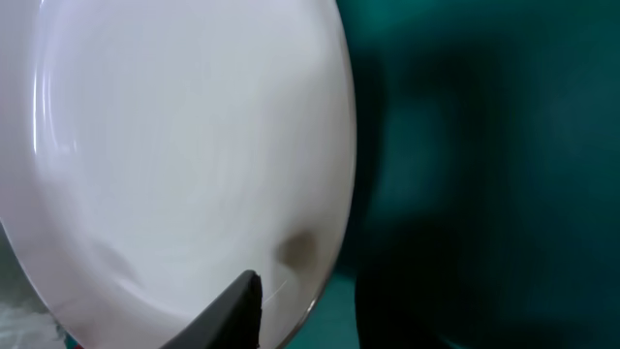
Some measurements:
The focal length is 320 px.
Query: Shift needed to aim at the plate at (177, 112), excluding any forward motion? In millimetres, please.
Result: left: 49 millimeters, then up: 43 millimeters
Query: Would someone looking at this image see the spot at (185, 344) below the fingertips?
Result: yes
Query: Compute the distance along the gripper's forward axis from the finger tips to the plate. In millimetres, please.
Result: 44 millimeters
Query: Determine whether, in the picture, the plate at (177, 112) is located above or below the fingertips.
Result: above
